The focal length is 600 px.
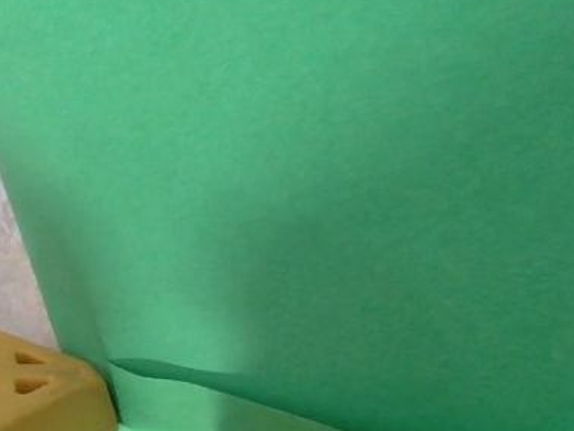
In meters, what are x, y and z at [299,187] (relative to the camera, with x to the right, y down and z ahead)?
(0.001, -0.003, 0.068)

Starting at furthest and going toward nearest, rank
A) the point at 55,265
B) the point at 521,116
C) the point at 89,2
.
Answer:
the point at 55,265 > the point at 89,2 > the point at 521,116

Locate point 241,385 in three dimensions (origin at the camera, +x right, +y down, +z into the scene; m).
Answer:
(-0.006, 0.024, 0.083)

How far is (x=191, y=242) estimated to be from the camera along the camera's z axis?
82 millimetres

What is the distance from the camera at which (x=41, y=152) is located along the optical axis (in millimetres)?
98

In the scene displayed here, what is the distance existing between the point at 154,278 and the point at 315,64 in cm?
4.2

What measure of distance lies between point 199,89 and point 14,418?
0.180 ft

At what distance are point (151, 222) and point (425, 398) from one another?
4.4cm

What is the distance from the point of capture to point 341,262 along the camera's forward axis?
0.220 ft

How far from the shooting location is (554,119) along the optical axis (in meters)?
0.05

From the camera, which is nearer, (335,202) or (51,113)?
(335,202)

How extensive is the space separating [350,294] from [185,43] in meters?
0.04

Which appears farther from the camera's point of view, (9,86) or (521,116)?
(9,86)

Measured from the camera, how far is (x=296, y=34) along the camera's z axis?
2.51 inches

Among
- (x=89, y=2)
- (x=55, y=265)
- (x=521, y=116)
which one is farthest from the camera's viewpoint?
(x=55, y=265)

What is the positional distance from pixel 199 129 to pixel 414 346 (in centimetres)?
3.6

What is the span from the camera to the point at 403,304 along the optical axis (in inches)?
2.51

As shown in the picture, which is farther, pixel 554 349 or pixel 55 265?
pixel 55 265

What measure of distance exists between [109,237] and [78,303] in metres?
0.02

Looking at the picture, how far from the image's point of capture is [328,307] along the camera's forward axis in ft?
0.23

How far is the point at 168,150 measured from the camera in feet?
0.26

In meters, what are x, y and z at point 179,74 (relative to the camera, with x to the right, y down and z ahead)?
(-0.013, -0.017, 0.074)

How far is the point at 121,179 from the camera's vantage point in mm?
87
